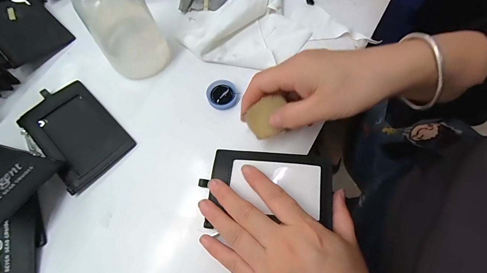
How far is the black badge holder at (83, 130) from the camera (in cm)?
28.6
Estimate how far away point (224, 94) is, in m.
0.284
